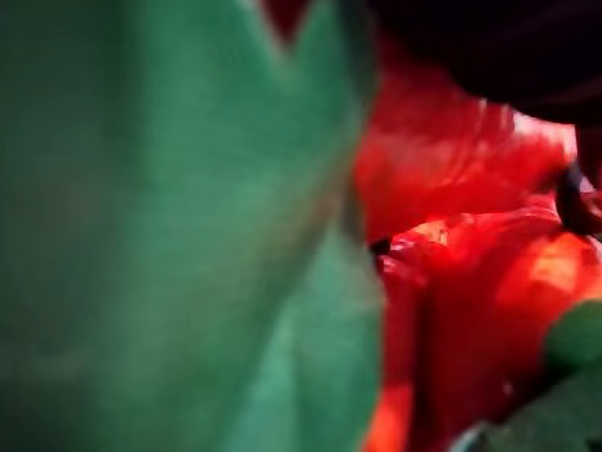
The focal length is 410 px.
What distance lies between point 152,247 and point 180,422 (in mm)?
26

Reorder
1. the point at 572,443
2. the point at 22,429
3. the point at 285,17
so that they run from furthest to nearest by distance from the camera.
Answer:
the point at 572,443 → the point at 285,17 → the point at 22,429

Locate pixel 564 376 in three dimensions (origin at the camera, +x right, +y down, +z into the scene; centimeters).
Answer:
(7.4, 4.3, 11.8)

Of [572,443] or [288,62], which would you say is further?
[572,443]

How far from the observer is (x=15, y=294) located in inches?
1.97

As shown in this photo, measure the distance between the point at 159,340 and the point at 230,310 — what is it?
1.3cm

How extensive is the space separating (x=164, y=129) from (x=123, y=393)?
3.8 cm

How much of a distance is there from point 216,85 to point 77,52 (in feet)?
0.061

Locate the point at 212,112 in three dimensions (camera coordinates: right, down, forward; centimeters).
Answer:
(-1.3, -1.7, 6.2)

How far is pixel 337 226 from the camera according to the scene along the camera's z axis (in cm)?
9.5

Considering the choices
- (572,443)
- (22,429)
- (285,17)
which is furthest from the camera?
(572,443)

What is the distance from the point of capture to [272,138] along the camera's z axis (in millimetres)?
72

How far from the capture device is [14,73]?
51 mm

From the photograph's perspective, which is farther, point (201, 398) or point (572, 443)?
point (572, 443)

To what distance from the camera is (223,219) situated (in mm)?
65

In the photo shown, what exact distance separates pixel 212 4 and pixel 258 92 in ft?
0.046

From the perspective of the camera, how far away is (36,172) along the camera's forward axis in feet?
0.170

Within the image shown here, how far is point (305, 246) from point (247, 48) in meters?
0.038

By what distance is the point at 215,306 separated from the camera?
6.5 centimetres

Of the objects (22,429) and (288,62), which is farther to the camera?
(288,62)

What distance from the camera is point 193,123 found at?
6.3 centimetres

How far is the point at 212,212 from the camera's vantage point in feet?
0.213

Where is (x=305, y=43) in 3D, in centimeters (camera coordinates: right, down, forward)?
(0.1, -3.1, 7.3)
